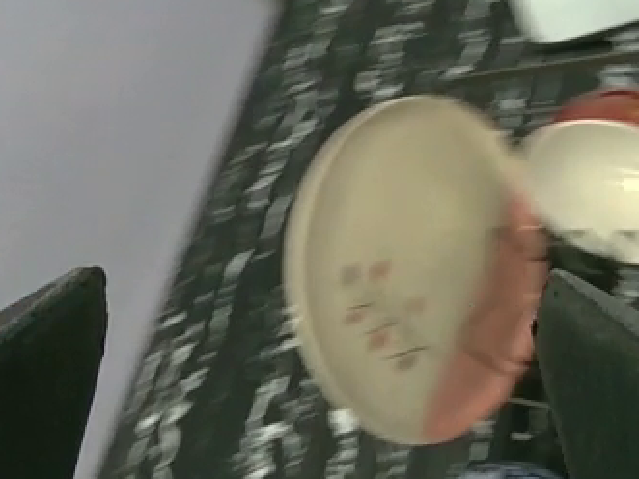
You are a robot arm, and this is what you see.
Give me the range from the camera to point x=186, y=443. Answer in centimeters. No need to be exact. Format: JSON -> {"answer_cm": 73}
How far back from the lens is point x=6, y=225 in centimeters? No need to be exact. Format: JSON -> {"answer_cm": 76}
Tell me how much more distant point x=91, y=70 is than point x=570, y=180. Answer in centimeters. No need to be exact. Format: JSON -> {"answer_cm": 37}
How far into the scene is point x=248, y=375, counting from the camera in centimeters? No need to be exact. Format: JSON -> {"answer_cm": 71}
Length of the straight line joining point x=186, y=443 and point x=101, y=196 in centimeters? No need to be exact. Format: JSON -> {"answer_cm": 28}
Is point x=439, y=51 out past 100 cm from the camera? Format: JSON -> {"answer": false}
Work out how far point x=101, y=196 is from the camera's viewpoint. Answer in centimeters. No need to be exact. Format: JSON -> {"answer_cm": 83}
